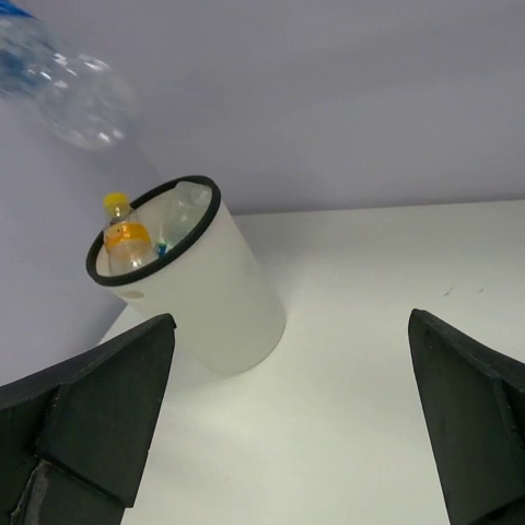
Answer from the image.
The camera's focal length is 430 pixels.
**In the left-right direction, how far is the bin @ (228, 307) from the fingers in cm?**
Left by 9.6 centimeters

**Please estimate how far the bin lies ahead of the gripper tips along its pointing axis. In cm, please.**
24.1 centimeters

